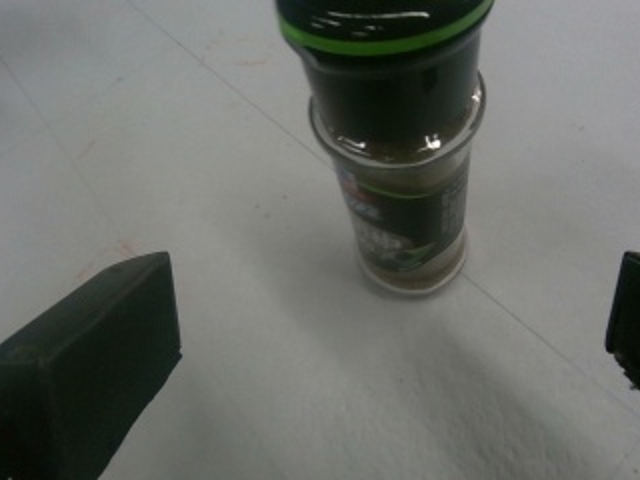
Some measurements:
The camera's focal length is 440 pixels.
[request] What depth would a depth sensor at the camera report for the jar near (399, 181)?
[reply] Roughly 101 mm.
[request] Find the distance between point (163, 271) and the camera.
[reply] Roughly 87 mm.
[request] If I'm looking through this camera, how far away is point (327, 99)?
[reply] Roughly 87 mm.
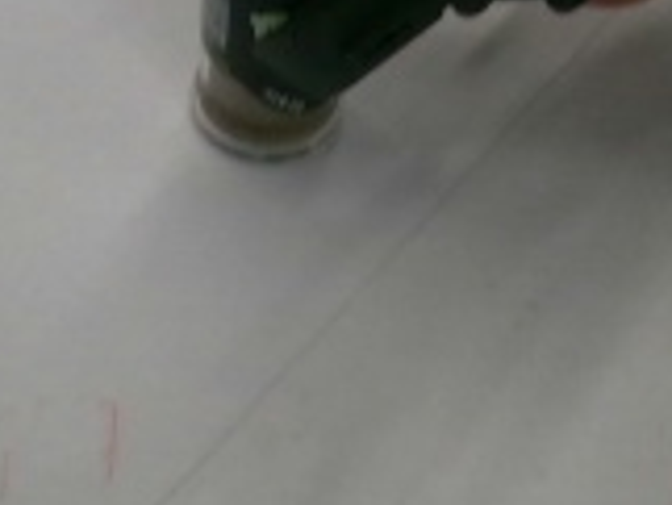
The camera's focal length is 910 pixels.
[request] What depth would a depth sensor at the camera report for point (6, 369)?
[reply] Roughly 204 mm.
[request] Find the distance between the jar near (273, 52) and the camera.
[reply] Roughly 211 mm.
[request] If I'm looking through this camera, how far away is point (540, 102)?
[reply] Roughly 276 mm.
